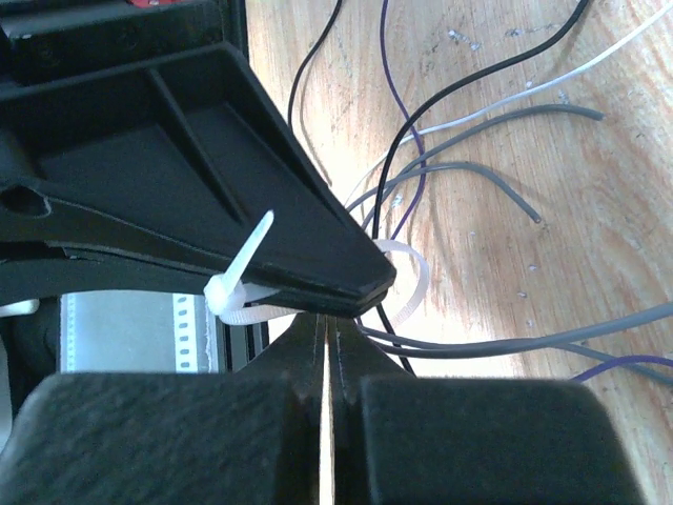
Say the depth of the point at (151,221). [mm] Tell me briefly.
=> I'd say 92 mm.
Estimate the distance that separates the point at (180,322) and the point at (28,81). [mm] Tell me briefly.
=> The distance is about 294 mm.
Is the point at (363,208) at a shallower depth than the point at (180,322)? (Y/N)
=> Y.
When you look at this photo, can you tell me which of the two, the point at (246,110) or the point at (547,80), is positioned farther away from the camera that took it? Tell me briefly.
=> The point at (547,80), it's more distant.
